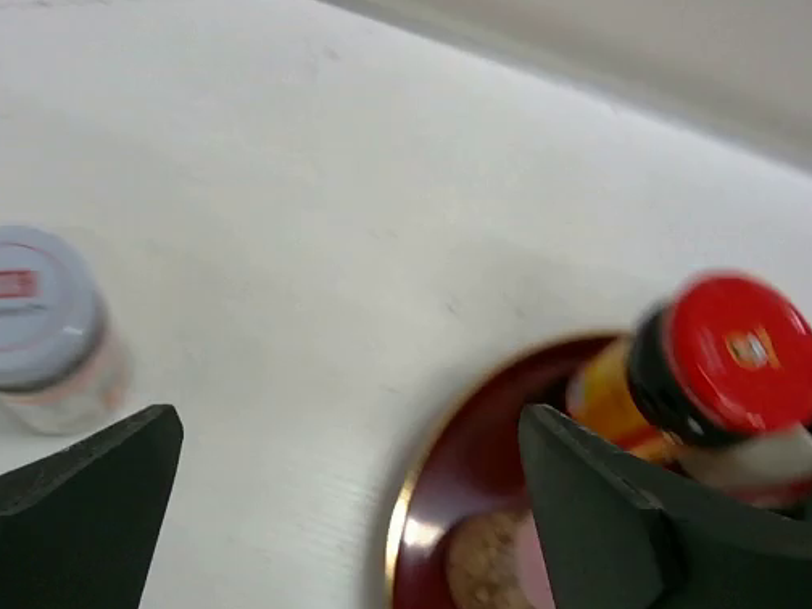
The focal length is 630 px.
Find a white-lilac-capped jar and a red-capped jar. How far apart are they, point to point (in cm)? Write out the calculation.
White-lilac-capped jar: pixel (12, 310), depth ≈ 23.3 cm
Red-capped jar: pixel (724, 366), depth ≈ 23.3 cm
Difference in the image plane ≈ 26.7 cm
Depth difference = 23.3 - 23.3 = 0.0 cm
Total distance = √(difference in the image plane² + depth difference²) = √(26.7² + 0.0²) = 26.7 cm
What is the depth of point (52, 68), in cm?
38.7
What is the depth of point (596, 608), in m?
0.101
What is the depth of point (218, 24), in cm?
42.6
